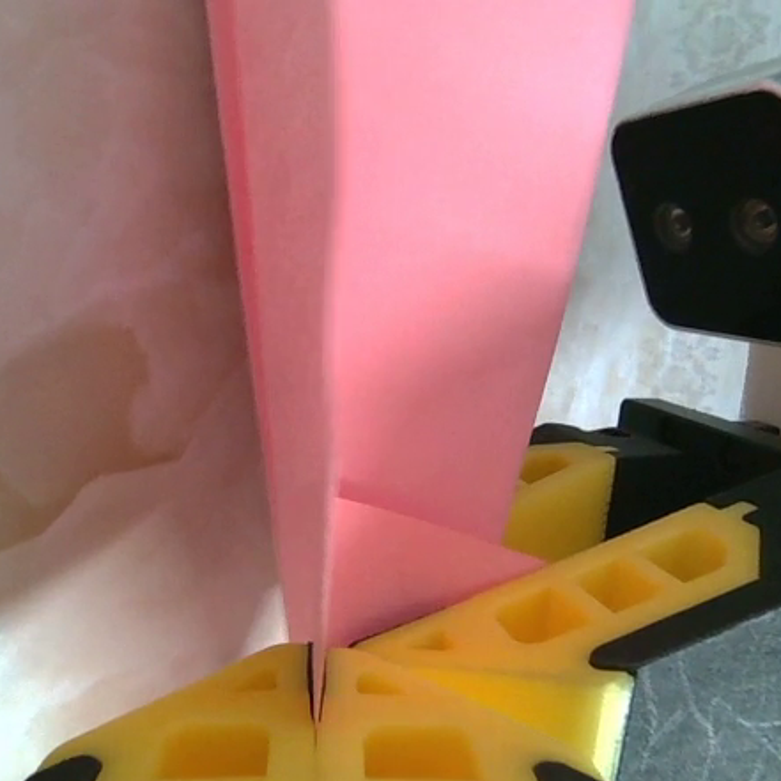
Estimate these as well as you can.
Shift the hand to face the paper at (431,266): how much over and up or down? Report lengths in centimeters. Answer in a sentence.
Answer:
Move 1.7 centimetres to the right and 4.8 centimetres up to align with the paper at (431,266).
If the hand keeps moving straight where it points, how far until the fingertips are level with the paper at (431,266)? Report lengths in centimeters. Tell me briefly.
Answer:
About 3.8 centimetres along the axis.
